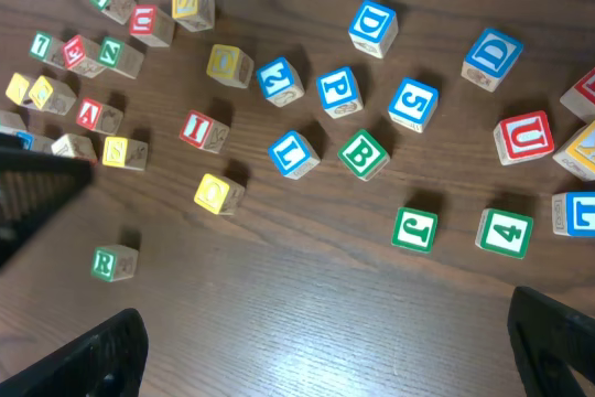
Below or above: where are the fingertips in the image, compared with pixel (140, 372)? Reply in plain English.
The fingertips appear above pixel (140, 372) in the image.
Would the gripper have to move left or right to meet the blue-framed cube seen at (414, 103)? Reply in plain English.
To center on the blue-framed cube seen at (414, 103), the arm must translate right.
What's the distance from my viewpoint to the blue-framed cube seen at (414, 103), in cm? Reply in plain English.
Looking through the camera, the blue-framed cube seen at (414, 103) is about 27.9 cm away.
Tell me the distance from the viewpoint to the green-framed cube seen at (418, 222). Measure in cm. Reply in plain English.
The distance from the camera to the green-framed cube seen at (418, 222) comes out to 27.4 cm.
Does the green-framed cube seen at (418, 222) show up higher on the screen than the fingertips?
Yes.
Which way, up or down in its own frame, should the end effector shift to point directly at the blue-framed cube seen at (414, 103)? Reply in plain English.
For pointing at the blue-framed cube seen at (414, 103), the required vertical shift in gripper coordinates is up.
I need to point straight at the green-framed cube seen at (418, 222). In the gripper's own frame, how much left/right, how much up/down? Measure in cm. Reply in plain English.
In the tool frame, pointing the fingers straight at the green-framed cube seen at (418, 222) calls for a shift of 7.8 cm to the right and 6.0 cm down.
